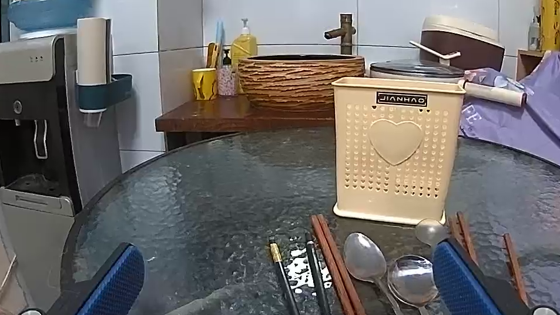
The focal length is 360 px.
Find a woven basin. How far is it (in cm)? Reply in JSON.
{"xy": [281, 81], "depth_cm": 95.1}
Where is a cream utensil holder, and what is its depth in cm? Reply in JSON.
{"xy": [395, 129], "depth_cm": 36.9}
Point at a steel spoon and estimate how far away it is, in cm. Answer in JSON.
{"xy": [366, 262], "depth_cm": 30.5}
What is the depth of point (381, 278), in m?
0.300
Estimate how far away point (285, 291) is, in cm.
28.9
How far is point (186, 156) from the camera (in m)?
0.648
